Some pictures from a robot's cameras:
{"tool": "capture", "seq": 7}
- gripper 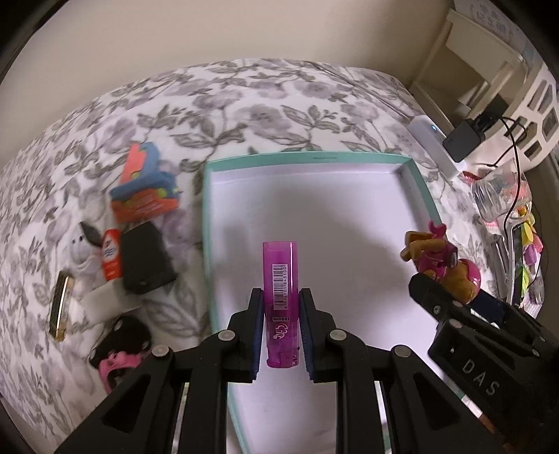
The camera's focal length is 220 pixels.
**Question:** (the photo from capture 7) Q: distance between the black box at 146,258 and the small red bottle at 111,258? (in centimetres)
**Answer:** 4.8

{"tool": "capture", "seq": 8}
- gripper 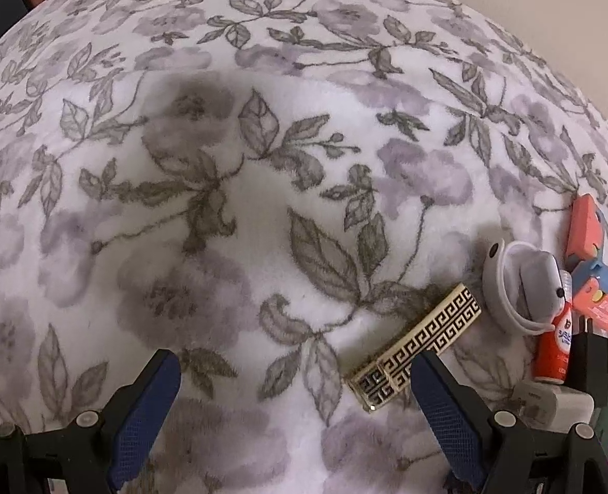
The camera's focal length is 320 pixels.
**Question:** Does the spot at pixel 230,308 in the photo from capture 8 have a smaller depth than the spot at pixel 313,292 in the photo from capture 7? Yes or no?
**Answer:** Yes

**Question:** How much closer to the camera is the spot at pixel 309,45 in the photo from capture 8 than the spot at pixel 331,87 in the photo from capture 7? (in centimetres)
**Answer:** 6.5

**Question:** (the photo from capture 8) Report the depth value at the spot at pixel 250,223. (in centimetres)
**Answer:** 16.8

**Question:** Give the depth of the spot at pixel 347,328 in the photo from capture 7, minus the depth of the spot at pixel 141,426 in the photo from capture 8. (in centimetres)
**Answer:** 9.6

